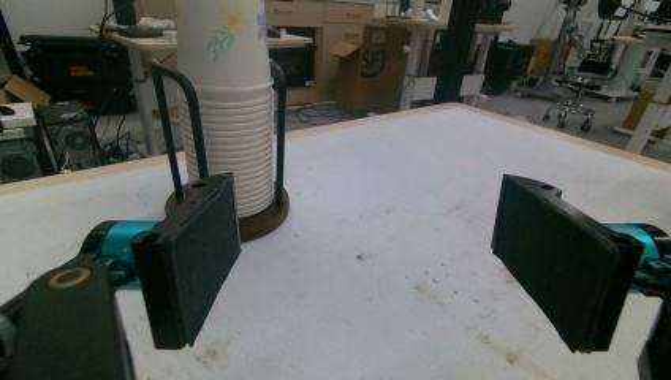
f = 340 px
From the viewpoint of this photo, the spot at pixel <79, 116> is 4.5 feet away.
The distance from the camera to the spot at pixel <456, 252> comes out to 0.9 feet.
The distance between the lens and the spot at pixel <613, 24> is 14.4 feet.
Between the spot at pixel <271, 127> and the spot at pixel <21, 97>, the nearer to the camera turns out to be the spot at pixel <271, 127>.
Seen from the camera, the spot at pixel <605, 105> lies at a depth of 12.4 feet.
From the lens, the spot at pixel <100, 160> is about 4.7 feet away.
